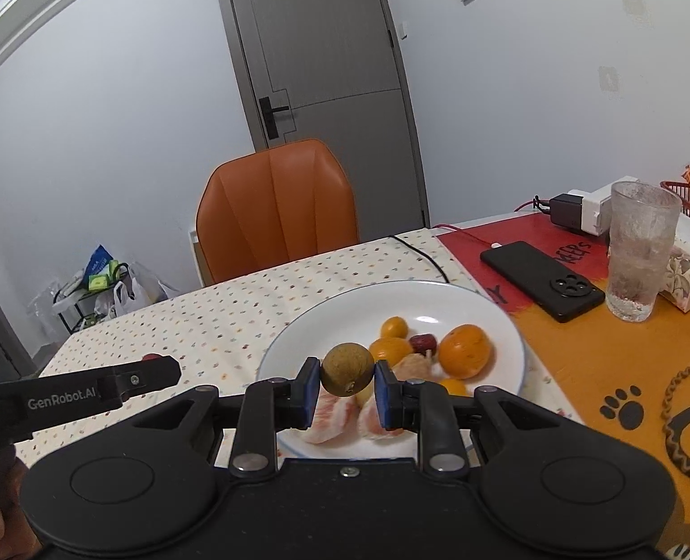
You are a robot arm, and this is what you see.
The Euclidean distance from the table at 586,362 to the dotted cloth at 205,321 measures 45.3 cm.
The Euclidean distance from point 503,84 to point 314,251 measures 81.4 cm.
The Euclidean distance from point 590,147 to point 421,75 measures 109.0 cm.
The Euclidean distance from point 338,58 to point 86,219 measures 180.9 cm.
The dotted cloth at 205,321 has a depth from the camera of 43.5 cm.
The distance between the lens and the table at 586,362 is 22.9 cm.
